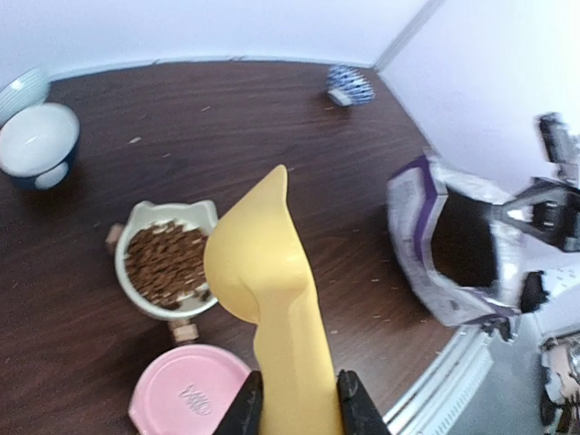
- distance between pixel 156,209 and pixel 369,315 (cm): 34.0
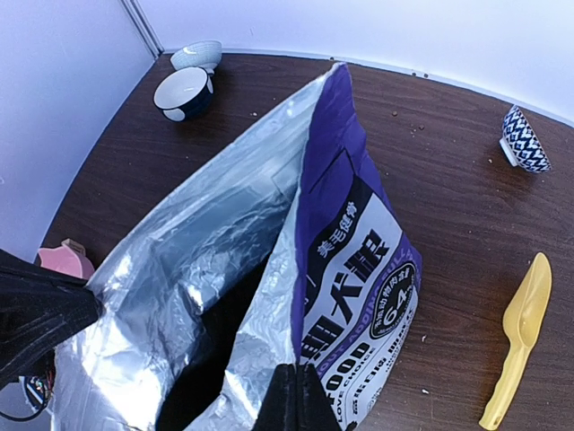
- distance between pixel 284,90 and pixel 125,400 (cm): 54.2
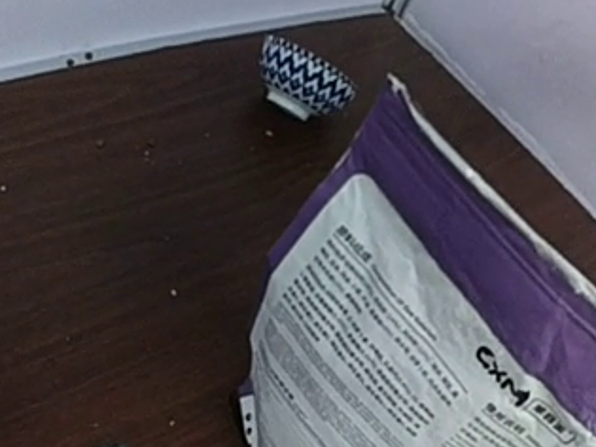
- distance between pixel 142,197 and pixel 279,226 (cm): 12.9
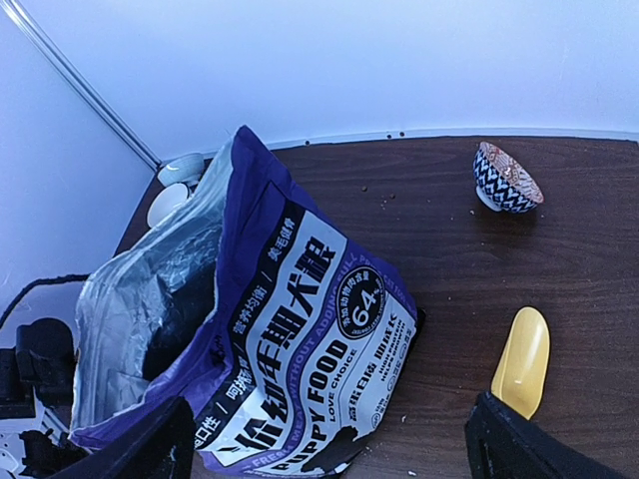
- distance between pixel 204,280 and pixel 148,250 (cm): 5.6
